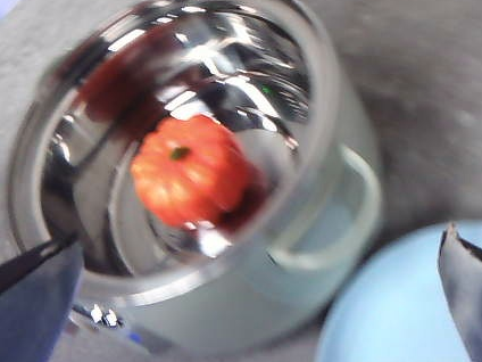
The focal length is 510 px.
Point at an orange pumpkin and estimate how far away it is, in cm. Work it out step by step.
Position in the image: (187, 172)
Edges: (146, 208), (231, 138)
Apparent size = √((231 - 146)² + (208 - 138)²) = 110 px
Physical size ≈ 7.5 cm
Distance from the camera = focal length × physical size / apparent size = 510 × 7.5 / 110 = 34.8 cm
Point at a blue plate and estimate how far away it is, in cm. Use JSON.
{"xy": [401, 352], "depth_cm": 32.8}
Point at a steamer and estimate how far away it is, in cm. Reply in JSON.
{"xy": [340, 204], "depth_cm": 28.5}
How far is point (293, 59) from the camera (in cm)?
36.1
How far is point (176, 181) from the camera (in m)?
0.337
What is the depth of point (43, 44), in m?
0.682
